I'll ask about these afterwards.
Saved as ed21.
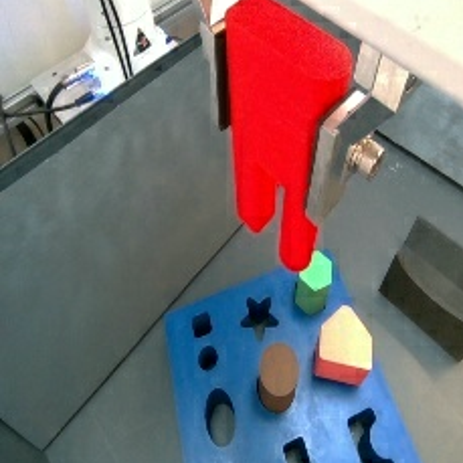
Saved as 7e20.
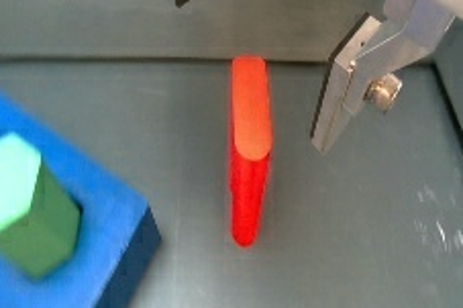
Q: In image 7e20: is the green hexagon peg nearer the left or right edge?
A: left
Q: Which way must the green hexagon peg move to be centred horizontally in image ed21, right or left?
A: left
